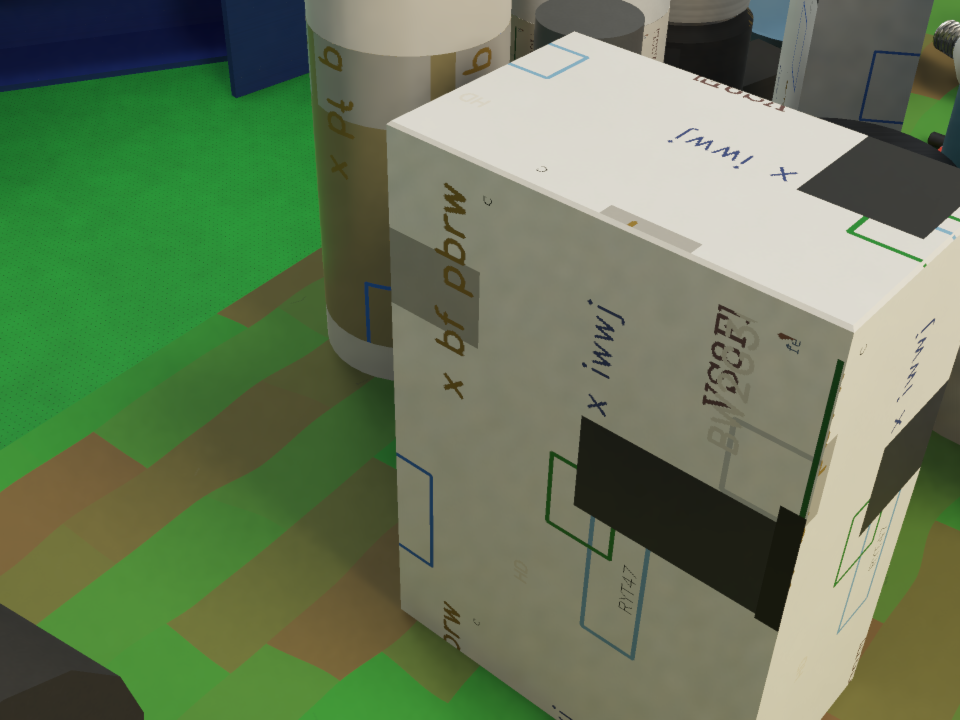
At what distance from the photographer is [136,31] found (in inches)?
91.15

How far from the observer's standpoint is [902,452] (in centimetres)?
28.0

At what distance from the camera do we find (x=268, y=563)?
1.253ft

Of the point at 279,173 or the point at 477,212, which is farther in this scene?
the point at 279,173

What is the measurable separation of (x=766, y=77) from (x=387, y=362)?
27.4cm

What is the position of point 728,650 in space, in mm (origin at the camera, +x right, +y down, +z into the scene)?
(55, 64, 276)

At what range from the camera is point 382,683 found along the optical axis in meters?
0.348

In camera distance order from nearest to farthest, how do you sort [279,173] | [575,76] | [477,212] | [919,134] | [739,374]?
[739,374] → [477,212] → [575,76] → [919,134] → [279,173]

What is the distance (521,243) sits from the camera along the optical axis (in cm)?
25.9

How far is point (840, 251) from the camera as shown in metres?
0.233

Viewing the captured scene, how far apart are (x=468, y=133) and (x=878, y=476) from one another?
11.6 centimetres

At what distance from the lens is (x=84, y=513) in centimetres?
39.7

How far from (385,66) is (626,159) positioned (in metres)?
0.141

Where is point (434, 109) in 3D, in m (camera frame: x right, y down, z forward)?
(-0.010, -0.055, 0.275)

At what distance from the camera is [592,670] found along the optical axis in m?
0.315

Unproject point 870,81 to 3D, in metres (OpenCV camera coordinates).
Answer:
(0.145, -0.103, 0.463)

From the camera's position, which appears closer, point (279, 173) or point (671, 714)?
point (671, 714)

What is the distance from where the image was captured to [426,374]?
30.4cm

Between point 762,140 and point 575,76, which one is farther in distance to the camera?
point 575,76

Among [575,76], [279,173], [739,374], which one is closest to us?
[739,374]

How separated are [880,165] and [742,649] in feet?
0.352

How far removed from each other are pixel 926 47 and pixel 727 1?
0.907 feet

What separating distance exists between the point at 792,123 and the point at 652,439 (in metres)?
0.076
